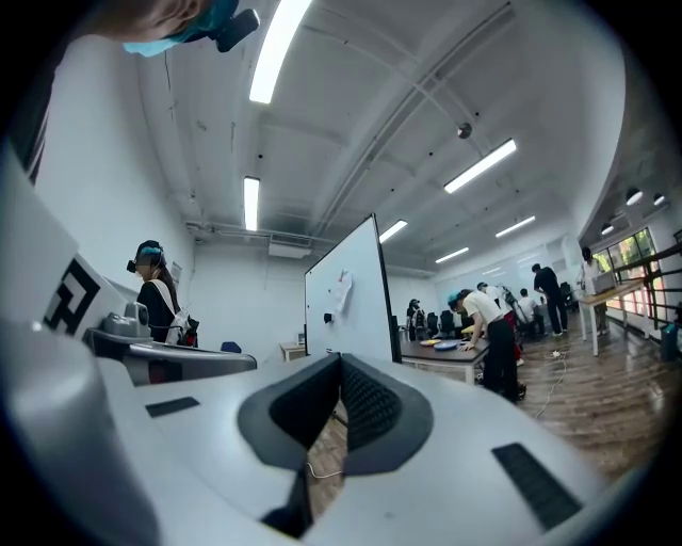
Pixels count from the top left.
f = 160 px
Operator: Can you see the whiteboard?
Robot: yep
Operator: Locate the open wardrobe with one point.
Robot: no open wardrobe visible
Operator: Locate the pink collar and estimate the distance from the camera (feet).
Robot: no pink collar visible
